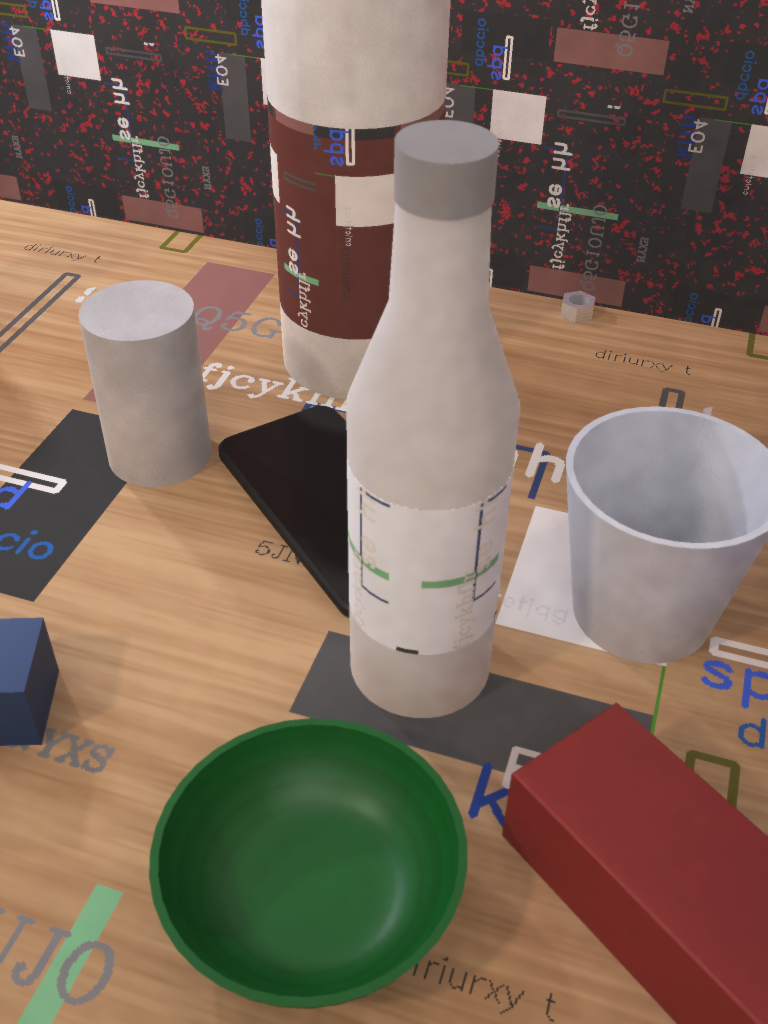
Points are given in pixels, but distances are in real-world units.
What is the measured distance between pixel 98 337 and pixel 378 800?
244 millimetres

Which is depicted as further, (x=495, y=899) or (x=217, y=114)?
(x=217, y=114)

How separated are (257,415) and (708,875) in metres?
0.346

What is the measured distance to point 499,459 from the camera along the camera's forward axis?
0.364 metres

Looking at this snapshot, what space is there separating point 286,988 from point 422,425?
7.34 inches

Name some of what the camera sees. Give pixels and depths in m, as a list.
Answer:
- bottle [431, 438]: 0.349 m
- nut [577, 306]: 0.662 m

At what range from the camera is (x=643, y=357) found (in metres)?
0.640

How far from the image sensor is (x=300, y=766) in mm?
408

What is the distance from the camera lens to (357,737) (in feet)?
1.323

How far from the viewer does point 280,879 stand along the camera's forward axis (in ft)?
1.267

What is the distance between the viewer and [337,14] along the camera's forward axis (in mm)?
468

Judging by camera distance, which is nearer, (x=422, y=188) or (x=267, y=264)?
(x=422, y=188)

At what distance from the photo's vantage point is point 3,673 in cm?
41.6

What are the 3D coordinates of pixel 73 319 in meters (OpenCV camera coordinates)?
(-0.190, -0.118, 0.664)

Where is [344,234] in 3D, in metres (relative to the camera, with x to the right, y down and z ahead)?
(-0.020, -0.138, 0.537)

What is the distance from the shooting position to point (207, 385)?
614 mm

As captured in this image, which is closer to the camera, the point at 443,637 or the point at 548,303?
the point at 443,637

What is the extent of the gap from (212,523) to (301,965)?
0.229 meters
